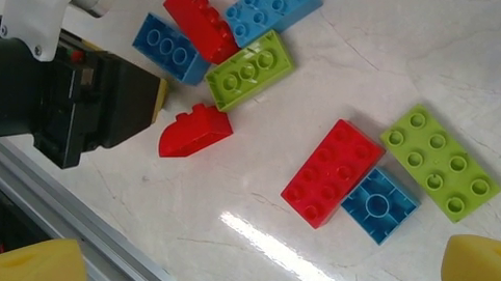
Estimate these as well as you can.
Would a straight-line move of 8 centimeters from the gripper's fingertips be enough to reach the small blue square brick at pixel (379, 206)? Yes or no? No
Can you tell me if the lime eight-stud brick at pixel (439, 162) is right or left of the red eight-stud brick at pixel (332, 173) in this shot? right
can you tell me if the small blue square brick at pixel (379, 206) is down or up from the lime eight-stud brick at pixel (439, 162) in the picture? down
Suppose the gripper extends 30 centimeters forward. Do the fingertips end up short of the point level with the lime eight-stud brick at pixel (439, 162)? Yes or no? No
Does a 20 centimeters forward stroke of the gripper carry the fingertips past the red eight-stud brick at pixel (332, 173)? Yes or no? Yes
